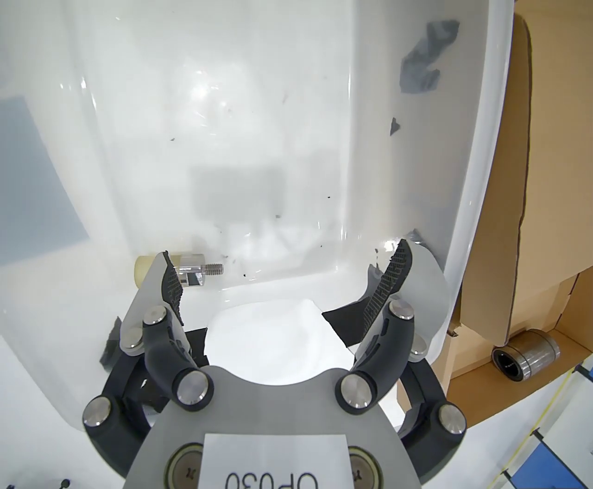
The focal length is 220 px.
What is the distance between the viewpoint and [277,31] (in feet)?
0.43

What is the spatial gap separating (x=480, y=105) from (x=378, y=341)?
0.314 ft

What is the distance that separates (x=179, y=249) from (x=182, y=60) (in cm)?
12.6

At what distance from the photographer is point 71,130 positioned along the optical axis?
0.445 ft

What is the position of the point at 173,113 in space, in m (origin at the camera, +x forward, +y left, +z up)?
(0.140, 0.068, 0.083)

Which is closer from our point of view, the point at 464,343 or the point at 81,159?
the point at 81,159

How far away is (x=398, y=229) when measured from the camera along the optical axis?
138mm

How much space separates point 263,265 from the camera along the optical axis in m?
0.19

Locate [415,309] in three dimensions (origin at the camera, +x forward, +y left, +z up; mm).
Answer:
(77, -47, -23)

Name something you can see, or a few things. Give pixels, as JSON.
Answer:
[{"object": "small stud", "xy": [182, 269]}, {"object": "clear bin", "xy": [468, 184]}]

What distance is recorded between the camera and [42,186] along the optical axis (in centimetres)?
14.6

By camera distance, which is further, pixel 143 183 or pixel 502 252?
pixel 143 183

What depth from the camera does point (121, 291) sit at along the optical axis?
184mm

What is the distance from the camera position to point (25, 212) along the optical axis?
15.1 centimetres

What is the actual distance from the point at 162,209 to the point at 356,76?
0.16m

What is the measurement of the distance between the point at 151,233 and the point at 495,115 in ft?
0.67

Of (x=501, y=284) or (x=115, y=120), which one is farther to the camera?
(x=115, y=120)

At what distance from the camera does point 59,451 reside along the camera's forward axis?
0.937 feet
